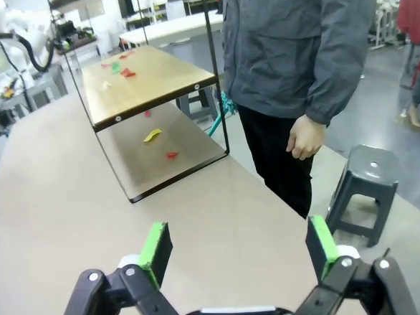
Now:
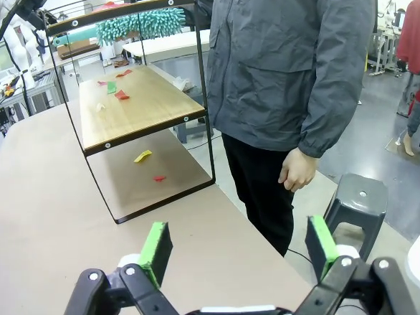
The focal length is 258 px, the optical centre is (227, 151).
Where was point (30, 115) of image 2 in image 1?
[32, 111]
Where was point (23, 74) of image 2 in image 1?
[21, 74]
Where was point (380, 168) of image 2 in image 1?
[388, 139]
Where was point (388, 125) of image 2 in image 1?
[392, 97]
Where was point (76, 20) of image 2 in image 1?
out of view
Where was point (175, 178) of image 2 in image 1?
[188, 153]
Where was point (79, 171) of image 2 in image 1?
[90, 156]
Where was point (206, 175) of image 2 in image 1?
[219, 147]
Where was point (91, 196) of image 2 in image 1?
[102, 179]
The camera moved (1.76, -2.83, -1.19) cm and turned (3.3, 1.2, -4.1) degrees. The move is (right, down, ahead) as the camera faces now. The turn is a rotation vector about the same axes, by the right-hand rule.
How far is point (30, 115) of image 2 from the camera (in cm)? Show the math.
Match in image 1: (32, 111)
Lens distortion: too large to triangulate
Estimated depth ≈ 178.0 cm
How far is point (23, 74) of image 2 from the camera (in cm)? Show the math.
Match in image 1: (21, 74)
Lens distortion: too large to triangulate
Estimated depth ≈ 162.6 cm
